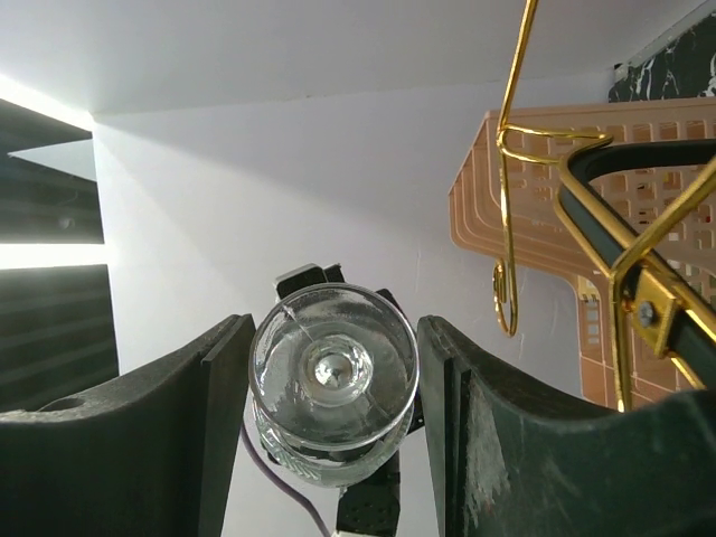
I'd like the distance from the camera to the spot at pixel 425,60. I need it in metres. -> Around 0.674 metres.
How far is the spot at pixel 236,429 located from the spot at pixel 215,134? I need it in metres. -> Around 0.802 metres.
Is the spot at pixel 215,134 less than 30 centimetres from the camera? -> No.
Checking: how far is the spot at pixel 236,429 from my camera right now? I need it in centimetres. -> Around 11.9 centimetres.
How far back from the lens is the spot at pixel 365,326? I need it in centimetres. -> Around 14.7 centimetres.
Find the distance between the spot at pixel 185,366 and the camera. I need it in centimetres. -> Around 9.3 centimetres.
